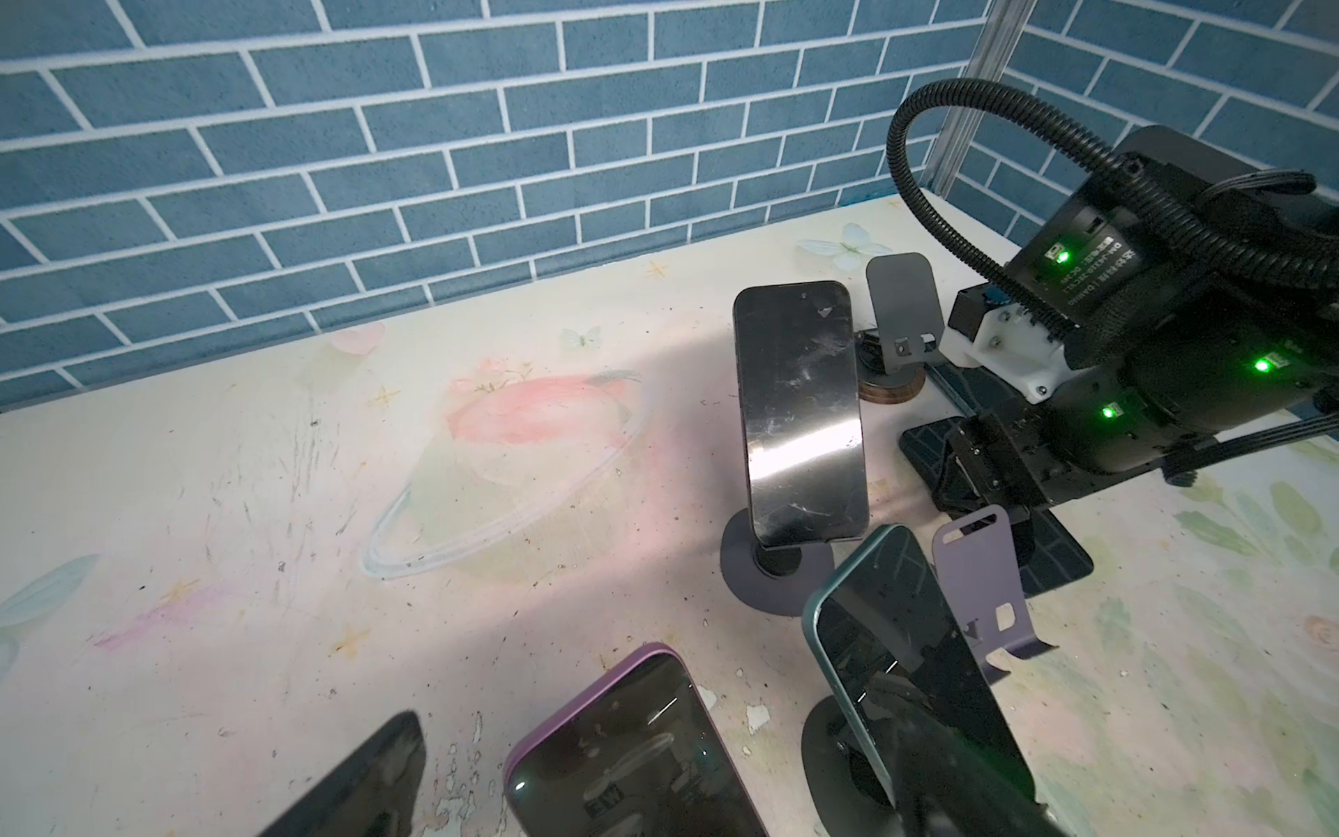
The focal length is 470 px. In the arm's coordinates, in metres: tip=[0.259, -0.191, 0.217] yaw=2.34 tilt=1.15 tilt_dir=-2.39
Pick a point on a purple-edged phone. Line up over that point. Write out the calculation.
Purple-edged phone: pixel (621, 768)
Spot straight below the gripper: (638, 791)
Gap right in the picture ≈ -0.006 m
Gap up in the picture ≈ 0.006 m
Picture right, in the arm's axes = (cos(yaw), sin(yaw)) = (cos(2.34), sin(2.34)) = (-0.696, 0.718)
Picture up, in the arm's axes = (-sin(yaw), cos(yaw)) = (-0.718, -0.696)
Move = gap right · picture right + gap up · picture up = -0.006 · (-0.696, 0.718) + 0.006 · (-0.718, -0.696) = (0.000, -0.008) m
Goal = tip + move = (0.259, -0.191) + (0.000, -0.008) = (0.259, -0.199) m
Distance to move = √(0.000² + (-0.008)²) = 0.008 m
Lined up to begin with (within 0.02 m)? 0.008 < 0.02, so yes
